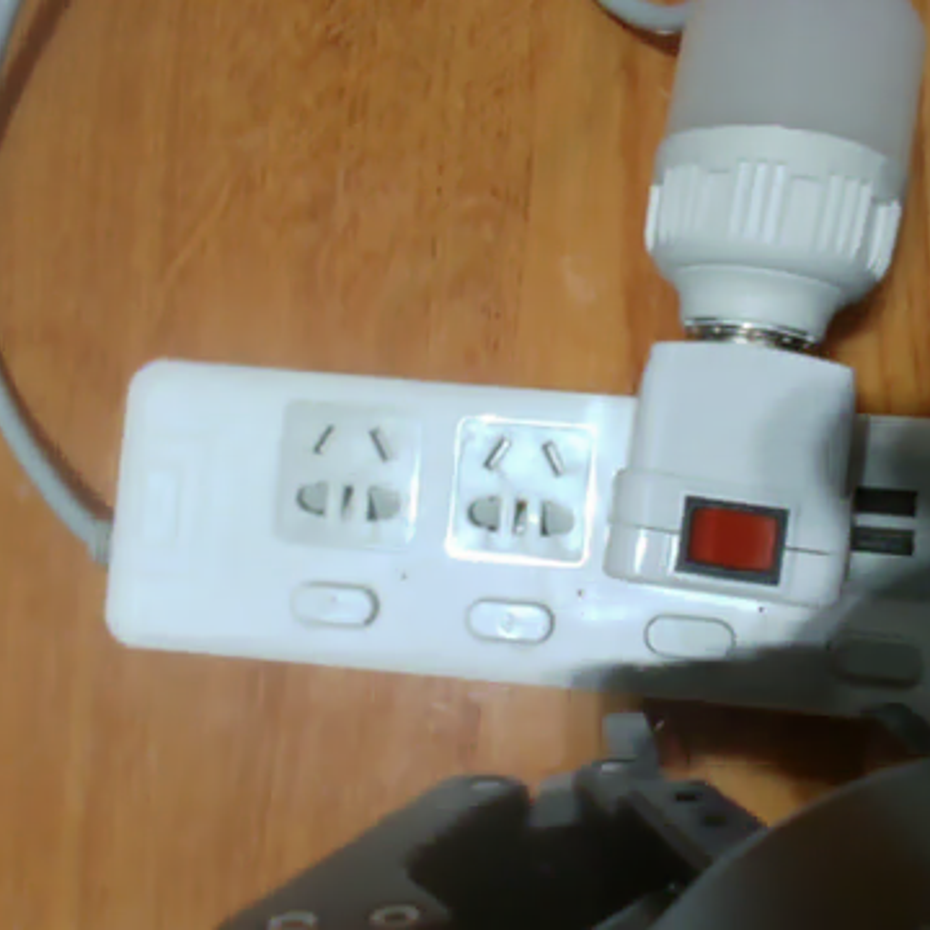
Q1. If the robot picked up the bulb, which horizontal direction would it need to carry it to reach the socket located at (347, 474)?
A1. left

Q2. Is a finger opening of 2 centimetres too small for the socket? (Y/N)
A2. Y

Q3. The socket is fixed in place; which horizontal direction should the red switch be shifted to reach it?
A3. left

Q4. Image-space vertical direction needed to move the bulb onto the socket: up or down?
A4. down

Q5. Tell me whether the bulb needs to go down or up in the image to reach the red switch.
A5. down

